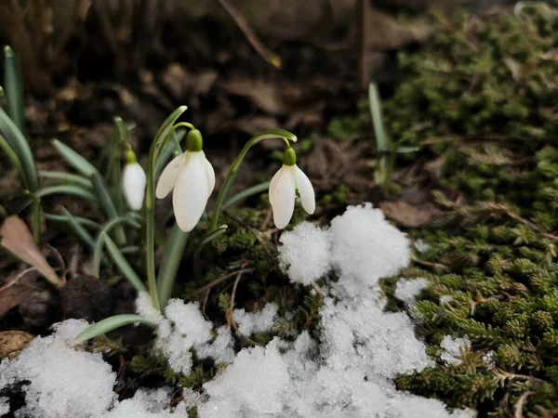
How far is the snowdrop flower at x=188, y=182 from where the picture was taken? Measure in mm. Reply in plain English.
I'd estimate 188 millimeters.
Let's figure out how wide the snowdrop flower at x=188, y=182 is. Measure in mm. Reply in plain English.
It measures about 14 millimeters.
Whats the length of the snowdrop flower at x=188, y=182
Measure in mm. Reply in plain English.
Probably 27 millimeters.
